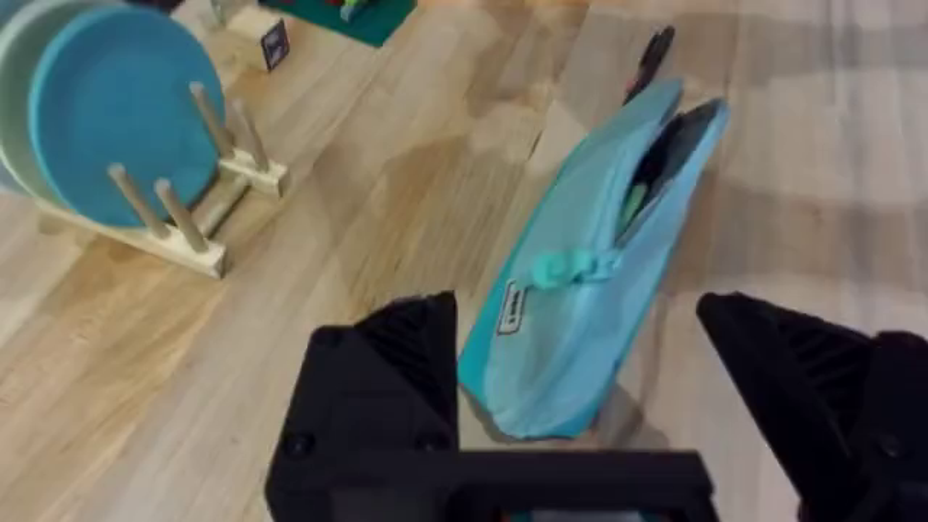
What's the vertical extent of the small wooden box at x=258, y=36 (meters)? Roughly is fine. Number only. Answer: 0.03
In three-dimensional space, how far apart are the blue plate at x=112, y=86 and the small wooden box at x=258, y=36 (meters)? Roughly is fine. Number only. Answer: 0.15
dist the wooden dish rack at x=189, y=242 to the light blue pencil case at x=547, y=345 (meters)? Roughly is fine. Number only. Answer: 0.20
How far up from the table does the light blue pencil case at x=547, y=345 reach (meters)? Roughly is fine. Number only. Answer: 0.11
